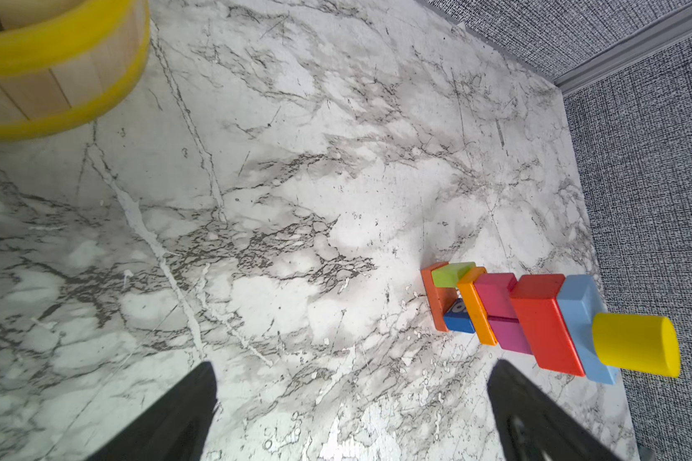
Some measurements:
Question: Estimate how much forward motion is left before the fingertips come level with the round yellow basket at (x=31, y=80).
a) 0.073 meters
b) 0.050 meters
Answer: a

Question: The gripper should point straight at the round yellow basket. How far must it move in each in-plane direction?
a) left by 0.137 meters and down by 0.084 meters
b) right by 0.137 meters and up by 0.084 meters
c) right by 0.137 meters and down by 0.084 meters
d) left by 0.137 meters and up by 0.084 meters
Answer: d

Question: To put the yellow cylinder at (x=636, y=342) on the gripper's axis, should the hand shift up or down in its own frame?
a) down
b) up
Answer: a

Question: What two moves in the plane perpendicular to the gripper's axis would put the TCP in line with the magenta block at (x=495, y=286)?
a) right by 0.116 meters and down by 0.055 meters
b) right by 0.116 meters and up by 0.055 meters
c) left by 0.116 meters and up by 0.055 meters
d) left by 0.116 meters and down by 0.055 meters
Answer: a

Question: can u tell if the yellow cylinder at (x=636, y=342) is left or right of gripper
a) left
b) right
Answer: b

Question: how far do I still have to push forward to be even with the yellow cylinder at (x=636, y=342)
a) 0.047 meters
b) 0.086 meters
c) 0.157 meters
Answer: a

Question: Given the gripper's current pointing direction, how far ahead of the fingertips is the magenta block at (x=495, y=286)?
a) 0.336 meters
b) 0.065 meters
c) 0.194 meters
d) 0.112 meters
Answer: d

